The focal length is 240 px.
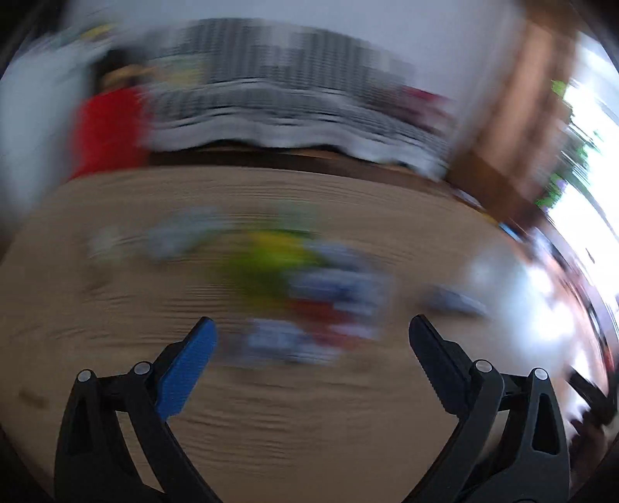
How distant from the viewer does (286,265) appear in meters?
0.213

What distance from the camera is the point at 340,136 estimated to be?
0.898m

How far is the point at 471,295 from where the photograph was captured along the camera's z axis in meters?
0.302

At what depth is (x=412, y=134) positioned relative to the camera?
977mm

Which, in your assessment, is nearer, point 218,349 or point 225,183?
point 218,349

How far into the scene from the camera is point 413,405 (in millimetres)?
176

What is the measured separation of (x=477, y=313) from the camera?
27.7 cm

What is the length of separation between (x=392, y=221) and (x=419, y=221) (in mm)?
72

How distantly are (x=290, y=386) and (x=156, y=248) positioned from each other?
20.6 cm

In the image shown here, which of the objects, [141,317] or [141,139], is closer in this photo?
[141,317]

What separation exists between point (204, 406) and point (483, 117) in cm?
255.0

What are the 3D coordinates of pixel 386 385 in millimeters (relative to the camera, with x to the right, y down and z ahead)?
(72, 126, 189)

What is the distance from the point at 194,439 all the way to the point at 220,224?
0.805 ft

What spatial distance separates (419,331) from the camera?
0.092m

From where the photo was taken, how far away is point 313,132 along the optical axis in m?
0.870

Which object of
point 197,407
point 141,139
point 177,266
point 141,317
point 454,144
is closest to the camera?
point 197,407

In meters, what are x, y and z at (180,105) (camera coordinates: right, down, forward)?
(-0.489, -0.546, 0.673)

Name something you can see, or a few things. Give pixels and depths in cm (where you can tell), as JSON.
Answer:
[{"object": "oval wooden table", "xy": [116, 310], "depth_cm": 17.3}, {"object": "red bag", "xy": [108, 128]}, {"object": "black-and-white striped cover", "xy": [294, 108], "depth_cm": 80.9}]
